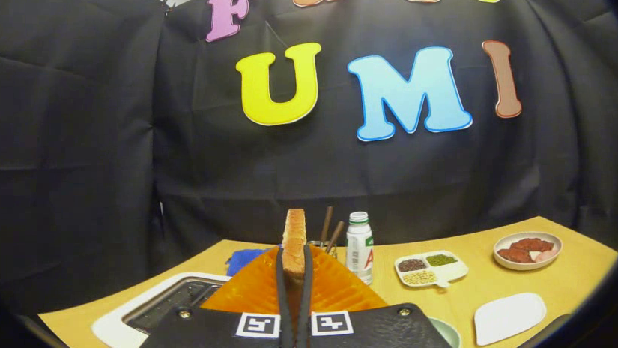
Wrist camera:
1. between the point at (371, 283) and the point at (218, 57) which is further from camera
The point at (218, 57).
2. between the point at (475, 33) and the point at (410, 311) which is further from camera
The point at (475, 33).
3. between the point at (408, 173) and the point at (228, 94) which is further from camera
The point at (228, 94).
